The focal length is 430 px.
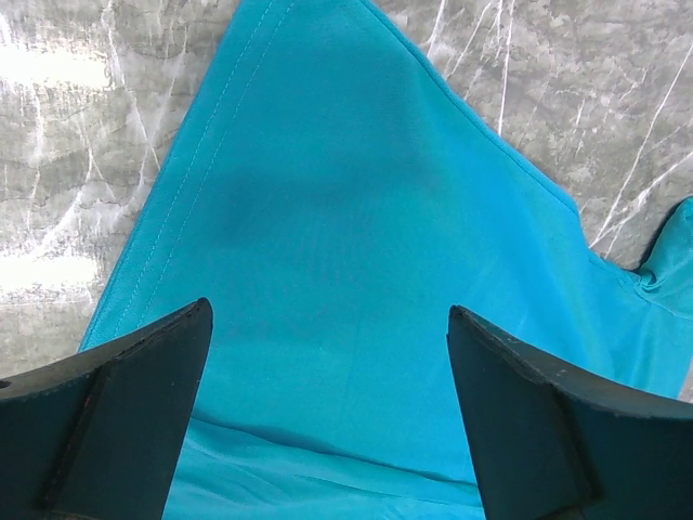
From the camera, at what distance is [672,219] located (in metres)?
0.340

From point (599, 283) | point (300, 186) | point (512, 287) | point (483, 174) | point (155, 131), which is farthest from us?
point (599, 283)

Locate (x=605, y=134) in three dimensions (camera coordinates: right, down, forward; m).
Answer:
(0.179, -0.088, 0.288)

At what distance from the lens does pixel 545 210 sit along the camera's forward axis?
11.08 inches

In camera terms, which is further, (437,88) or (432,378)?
(432,378)

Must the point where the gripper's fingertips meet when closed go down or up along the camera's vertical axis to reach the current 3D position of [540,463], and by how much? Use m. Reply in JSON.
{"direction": "down", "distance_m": 0.020}

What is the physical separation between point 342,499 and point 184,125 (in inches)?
10.76

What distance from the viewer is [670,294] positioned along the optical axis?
1.189ft

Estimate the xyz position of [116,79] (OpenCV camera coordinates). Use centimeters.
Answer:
(-9.3, -7.4, 17.1)

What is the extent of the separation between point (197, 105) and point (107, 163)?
0.149 feet

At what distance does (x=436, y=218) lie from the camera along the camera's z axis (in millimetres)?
255

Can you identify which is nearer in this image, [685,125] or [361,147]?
[361,147]

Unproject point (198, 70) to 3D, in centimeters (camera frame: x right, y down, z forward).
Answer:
(-6.3, -8.2, 18.1)

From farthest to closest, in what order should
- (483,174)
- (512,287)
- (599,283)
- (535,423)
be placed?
(599,283)
(512,287)
(483,174)
(535,423)

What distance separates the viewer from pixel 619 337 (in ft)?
1.231

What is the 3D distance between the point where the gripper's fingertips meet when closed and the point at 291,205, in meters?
0.086

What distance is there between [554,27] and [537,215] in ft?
0.365

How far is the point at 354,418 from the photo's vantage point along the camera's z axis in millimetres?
288

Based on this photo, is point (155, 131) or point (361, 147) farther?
point (361, 147)

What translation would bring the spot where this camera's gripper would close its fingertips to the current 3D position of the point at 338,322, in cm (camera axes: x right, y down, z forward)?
(0.2, 1.8, 10.5)

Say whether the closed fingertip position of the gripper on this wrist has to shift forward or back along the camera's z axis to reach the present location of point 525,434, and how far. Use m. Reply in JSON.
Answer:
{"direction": "back", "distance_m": 0.064}

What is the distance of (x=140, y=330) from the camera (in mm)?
113

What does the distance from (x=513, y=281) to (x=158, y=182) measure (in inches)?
9.24

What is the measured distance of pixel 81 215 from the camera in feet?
0.600

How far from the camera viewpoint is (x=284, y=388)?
10.12 inches

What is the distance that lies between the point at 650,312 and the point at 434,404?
0.733 feet

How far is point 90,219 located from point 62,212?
0.42 inches
